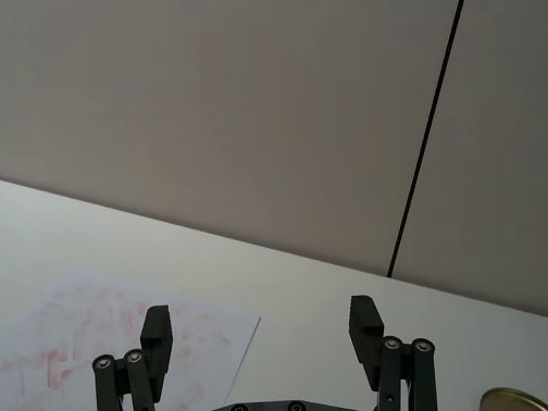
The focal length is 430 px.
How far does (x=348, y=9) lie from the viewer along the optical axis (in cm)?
40.4

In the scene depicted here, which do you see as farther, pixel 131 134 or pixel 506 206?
pixel 131 134

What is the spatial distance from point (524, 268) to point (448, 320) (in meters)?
0.102

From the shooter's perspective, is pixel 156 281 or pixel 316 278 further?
pixel 316 278

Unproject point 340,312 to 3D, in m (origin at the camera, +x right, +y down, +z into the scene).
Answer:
(0.068, 0.110, 0.445)

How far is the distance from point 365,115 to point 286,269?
0.192 metres

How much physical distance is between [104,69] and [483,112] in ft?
1.352

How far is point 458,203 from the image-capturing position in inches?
18.07

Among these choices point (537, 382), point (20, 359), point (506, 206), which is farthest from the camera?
point (506, 206)

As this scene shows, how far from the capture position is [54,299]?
1.326ft

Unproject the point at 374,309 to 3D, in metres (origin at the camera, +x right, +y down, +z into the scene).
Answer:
(0.039, 0.041, 0.170)

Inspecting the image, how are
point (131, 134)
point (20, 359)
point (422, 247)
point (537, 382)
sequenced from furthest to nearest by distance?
1. point (131, 134)
2. point (422, 247)
3. point (537, 382)
4. point (20, 359)

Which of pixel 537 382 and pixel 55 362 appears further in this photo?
pixel 537 382

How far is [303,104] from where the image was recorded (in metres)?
0.454

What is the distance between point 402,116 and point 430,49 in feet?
0.218

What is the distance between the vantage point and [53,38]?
492 mm

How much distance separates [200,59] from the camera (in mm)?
460

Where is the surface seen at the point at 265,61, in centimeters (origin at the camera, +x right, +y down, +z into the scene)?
(-0.9, -15.0, 44.4)

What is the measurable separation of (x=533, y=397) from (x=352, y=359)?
0.488ft

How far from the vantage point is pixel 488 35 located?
0.386m

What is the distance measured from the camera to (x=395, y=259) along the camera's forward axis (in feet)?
1.674

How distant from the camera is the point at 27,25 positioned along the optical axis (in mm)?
493

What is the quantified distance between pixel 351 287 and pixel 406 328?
2.89 inches
